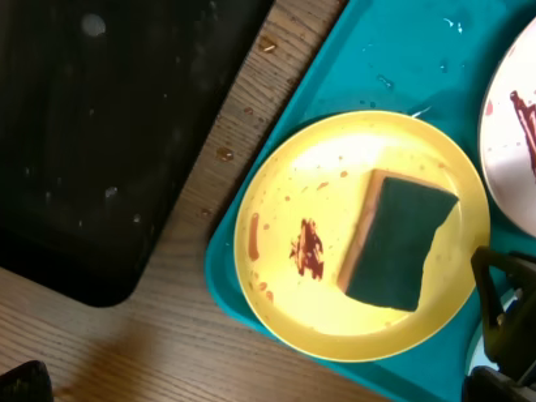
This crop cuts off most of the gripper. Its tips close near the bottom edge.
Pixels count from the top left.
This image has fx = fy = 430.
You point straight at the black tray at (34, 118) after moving 6 inches left and 1 inch up.
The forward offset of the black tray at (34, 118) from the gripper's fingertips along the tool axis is 9 inches.
